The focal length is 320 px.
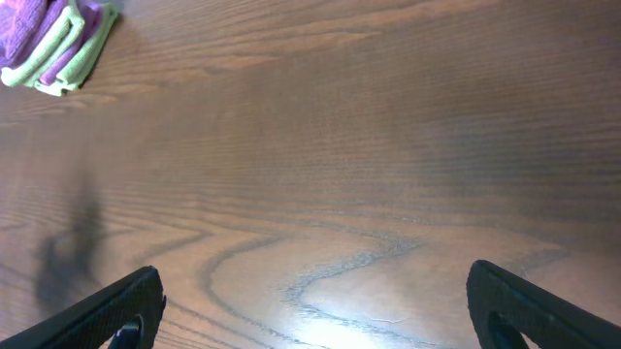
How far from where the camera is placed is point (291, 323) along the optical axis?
24.8cm

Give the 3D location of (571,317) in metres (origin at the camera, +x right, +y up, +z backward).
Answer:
(0.052, -0.028, -0.061)

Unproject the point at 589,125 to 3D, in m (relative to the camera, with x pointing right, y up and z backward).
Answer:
(0.174, 0.029, -0.192)

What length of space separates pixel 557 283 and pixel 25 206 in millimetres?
657

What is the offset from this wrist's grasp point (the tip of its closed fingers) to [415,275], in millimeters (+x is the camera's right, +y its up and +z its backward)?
(75, -36, -121)

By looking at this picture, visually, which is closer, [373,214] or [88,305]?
[88,305]

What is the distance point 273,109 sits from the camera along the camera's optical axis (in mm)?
308

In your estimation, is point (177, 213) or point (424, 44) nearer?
point (424, 44)

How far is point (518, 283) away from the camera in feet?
0.250

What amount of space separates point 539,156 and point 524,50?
3.06 inches

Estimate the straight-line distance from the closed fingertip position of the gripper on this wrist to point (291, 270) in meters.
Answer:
0.171

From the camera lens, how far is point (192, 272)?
0.305 m

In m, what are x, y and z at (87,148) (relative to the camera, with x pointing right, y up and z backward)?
(-0.312, 0.035, -0.443)

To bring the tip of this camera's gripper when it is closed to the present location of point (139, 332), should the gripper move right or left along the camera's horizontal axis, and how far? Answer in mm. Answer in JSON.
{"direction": "left", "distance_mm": 46}

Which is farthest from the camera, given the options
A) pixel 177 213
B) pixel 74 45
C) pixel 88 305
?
pixel 74 45

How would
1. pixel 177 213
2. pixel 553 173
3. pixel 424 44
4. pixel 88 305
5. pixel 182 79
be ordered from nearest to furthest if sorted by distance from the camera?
pixel 88 305 → pixel 553 173 → pixel 424 44 → pixel 177 213 → pixel 182 79

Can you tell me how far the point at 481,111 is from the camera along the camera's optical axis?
0.222 m

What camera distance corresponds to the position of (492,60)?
0.227 metres

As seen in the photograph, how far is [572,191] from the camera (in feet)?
0.616

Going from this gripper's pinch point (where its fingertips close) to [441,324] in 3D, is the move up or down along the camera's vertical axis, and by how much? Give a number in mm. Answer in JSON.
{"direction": "down", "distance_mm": 63}

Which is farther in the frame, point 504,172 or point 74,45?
point 74,45

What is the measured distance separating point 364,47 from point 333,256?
0.182m

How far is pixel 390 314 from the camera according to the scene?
217mm

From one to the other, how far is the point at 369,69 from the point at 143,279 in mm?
241

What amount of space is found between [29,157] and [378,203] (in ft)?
1.936

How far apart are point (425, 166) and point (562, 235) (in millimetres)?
90

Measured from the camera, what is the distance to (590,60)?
0.656 ft
